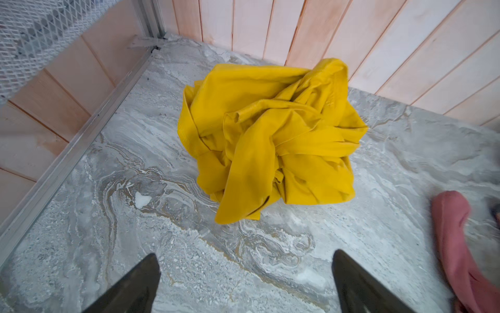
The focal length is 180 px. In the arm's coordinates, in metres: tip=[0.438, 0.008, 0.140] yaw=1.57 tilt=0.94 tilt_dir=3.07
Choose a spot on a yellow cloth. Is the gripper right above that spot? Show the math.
Yellow cloth: pixel (271, 128)
Going straight down, the gripper lands at: (233, 259)
Gap right in the image ≈ 0.036 m
Gap up in the image ≈ 0.121 m
Image right, in the arm's axes = (cos(yaw), sin(yaw)) = (cos(1.57), sin(1.57)) = (0.001, 1.000)
Image up, in the arm's axes = (-sin(yaw), cos(yaw)) = (-1.000, 0.001)
Move = gap right * image right + gap up * image up = 0.036 * (0.001, 1.000) + 0.121 * (-1.000, 0.001) = (-0.121, 0.036) m
Goal = tip + move = (0.438, 0.008) + (-0.121, 0.036) = (0.317, 0.044) m
Distance to move = sqrt((-0.121)^2 + 0.036^2) = 0.126 m
Lined up (within 0.02 m)? 0.126 >= 0.02, so no
